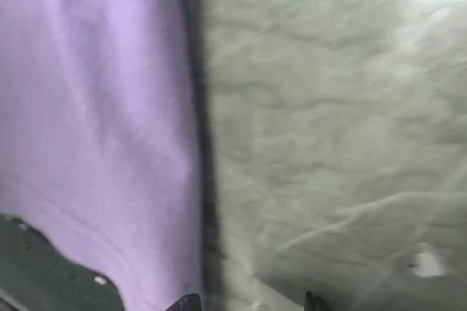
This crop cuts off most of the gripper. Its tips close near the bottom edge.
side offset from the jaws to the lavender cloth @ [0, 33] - 3.0 inches to the left
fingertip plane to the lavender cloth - 2.8 inches
